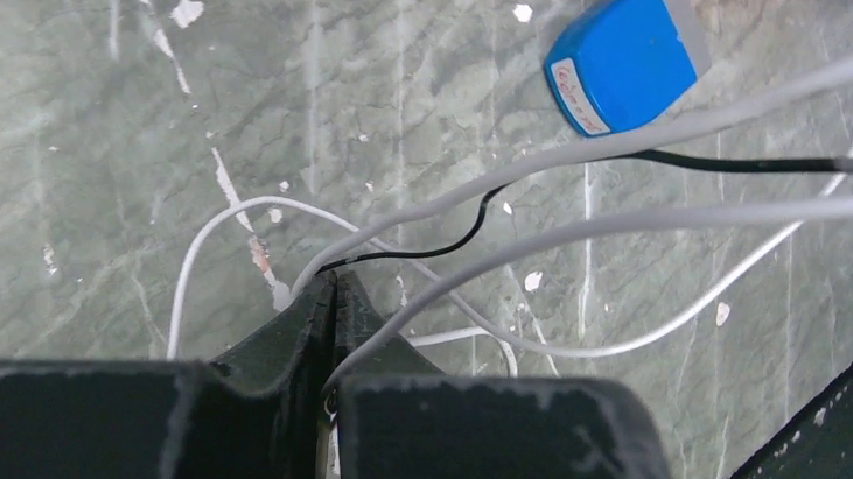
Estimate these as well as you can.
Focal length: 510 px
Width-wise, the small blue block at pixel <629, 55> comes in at 0.057 m.
